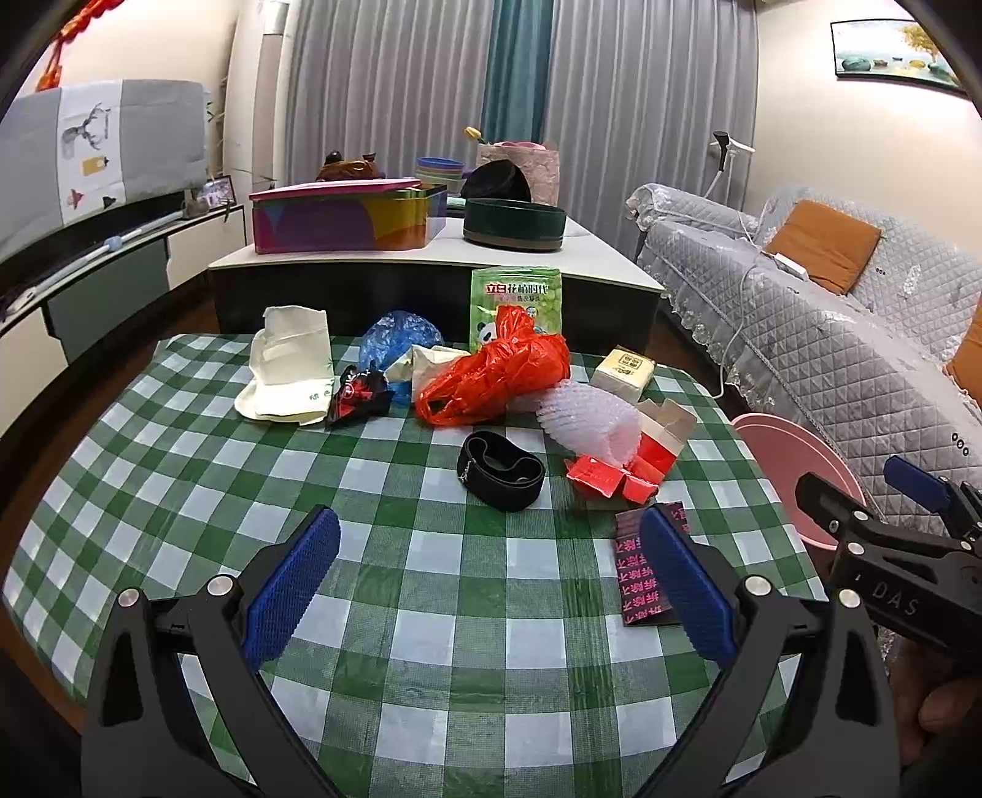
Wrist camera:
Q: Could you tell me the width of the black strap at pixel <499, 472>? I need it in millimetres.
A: I'd estimate 61 millimetres.
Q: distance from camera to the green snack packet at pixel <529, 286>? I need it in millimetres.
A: That's 389 millimetres.
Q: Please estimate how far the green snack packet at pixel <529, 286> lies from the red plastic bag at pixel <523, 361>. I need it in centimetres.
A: They're about 13.1 centimetres apart.
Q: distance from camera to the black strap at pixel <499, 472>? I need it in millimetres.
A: I'd estimate 253 millimetres.
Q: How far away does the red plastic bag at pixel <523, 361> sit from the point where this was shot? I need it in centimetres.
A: Approximately 29.5 centimetres.
